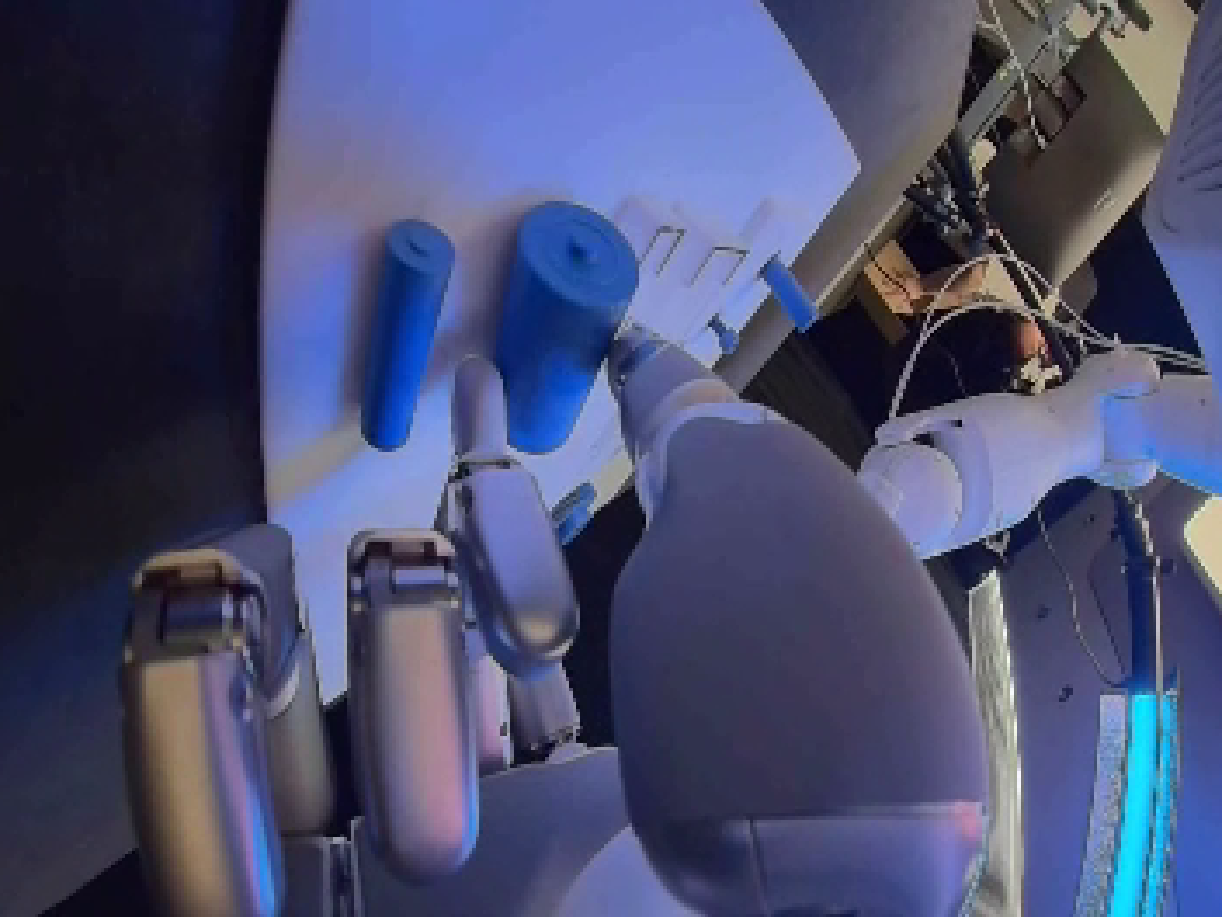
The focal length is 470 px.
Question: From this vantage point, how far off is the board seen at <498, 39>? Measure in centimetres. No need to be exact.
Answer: 7 centimetres

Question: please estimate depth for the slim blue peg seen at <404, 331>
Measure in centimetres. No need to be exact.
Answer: 9 centimetres

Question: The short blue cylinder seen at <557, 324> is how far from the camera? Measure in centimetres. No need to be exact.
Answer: 11 centimetres

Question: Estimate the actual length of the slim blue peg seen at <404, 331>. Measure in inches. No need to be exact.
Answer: 2 inches

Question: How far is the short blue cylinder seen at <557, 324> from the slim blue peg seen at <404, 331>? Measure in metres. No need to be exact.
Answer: 0.04 metres

